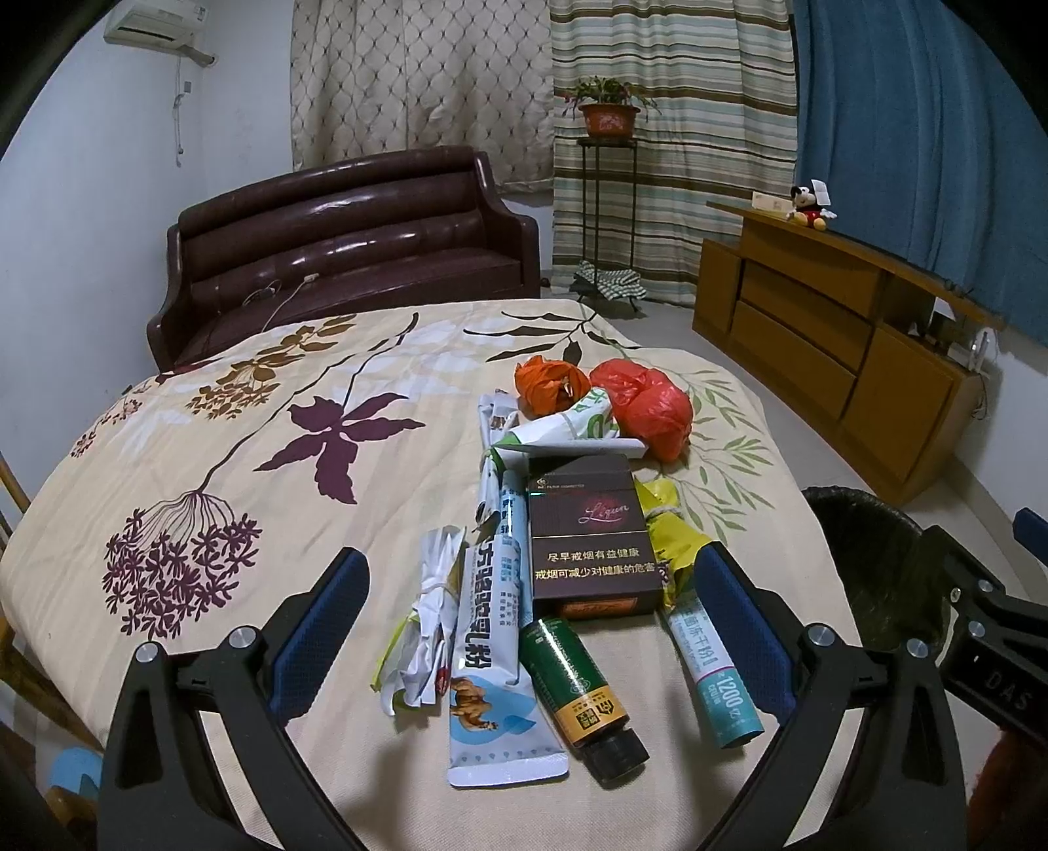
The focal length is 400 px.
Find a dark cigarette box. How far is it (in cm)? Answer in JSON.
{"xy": [590, 537], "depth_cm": 17.6}
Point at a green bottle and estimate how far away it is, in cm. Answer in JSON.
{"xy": [577, 694], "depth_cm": 12.1}
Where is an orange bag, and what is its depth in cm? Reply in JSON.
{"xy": [547, 387], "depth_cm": 26.8}
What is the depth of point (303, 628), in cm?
7.0
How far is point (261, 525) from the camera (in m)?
0.203
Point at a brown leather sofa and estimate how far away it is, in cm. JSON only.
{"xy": [348, 262], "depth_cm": 176.1}
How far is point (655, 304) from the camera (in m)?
2.212
